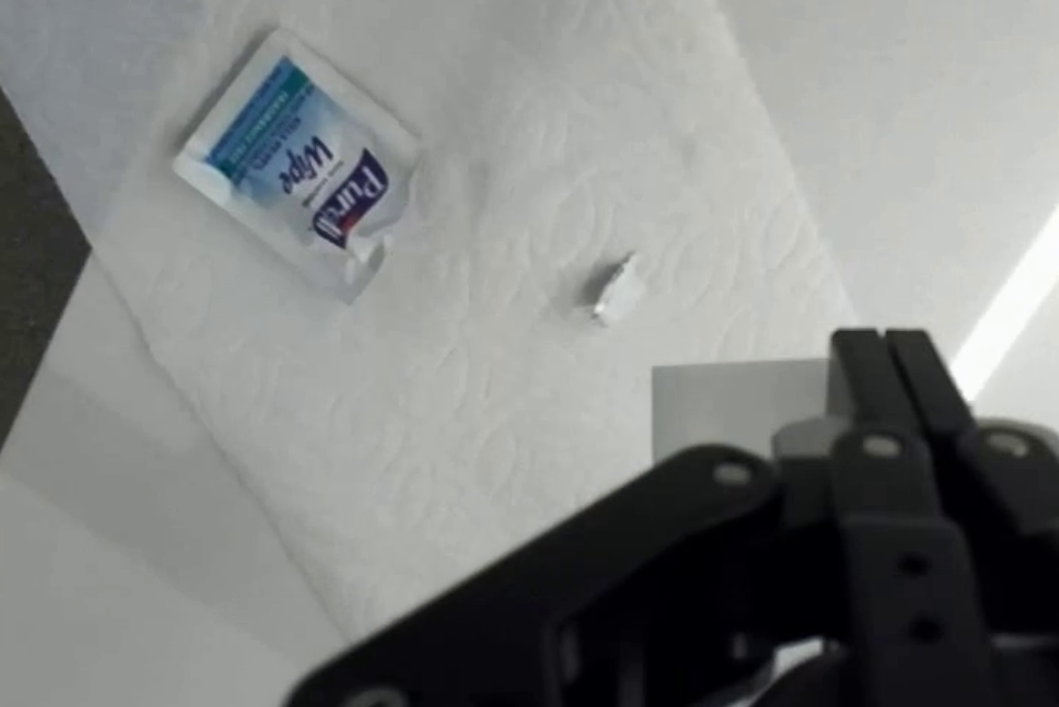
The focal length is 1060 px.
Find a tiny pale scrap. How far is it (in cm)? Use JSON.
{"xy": [618, 291], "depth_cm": 29.6}
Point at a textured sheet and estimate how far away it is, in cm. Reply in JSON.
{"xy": [488, 185], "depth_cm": 28.8}
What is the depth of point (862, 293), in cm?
30.2
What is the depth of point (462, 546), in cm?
31.9
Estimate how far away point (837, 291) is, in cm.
30.1
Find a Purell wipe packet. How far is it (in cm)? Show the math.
Location: (308, 160)
Edges: (222, 95), (393, 232)
Size in the image = √((393 − 222)² + (232 − 95)²) = 219 px
Physical size ≈ 5.5 cm
Depth = focal length × physical size ÷ size in the image = 1060 × 5.5 ÷ 219 = 26.6 cm
